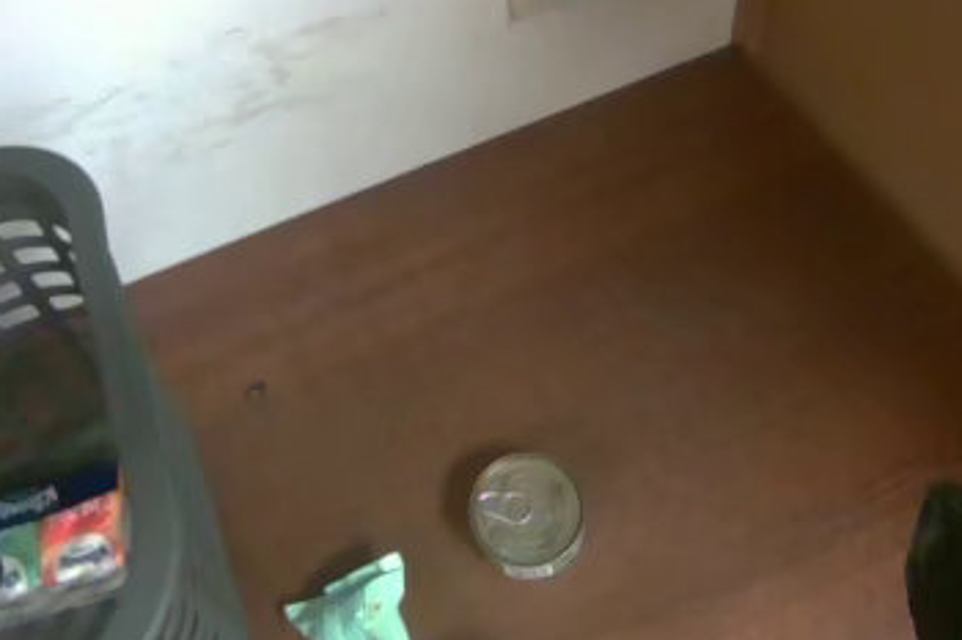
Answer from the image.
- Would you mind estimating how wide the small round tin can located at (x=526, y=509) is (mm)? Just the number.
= 71
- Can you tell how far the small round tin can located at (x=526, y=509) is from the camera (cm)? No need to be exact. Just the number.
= 58
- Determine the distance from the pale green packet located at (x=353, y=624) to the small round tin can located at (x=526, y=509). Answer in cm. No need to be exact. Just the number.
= 13
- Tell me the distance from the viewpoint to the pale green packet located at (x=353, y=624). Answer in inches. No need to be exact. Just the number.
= 21
